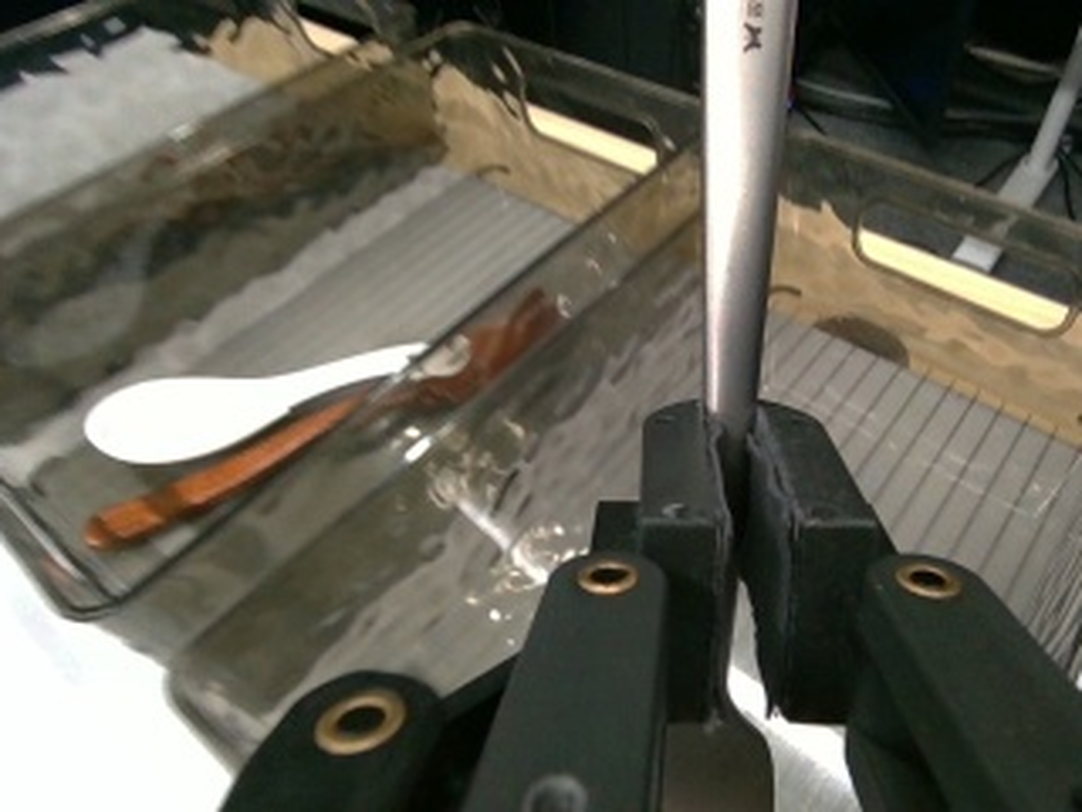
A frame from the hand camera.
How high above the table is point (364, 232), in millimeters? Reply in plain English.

Its height is 16 mm.

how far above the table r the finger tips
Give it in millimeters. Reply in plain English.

The tips are 135 mm up.

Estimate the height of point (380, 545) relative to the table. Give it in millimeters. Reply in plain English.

Its height is 32 mm.

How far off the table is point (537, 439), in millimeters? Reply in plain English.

Its height is 42 mm.

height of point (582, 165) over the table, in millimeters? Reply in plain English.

Its height is 41 mm.

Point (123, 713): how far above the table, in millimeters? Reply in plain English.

It's 0 mm up.

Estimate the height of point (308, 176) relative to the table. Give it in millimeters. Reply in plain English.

Its height is 47 mm.

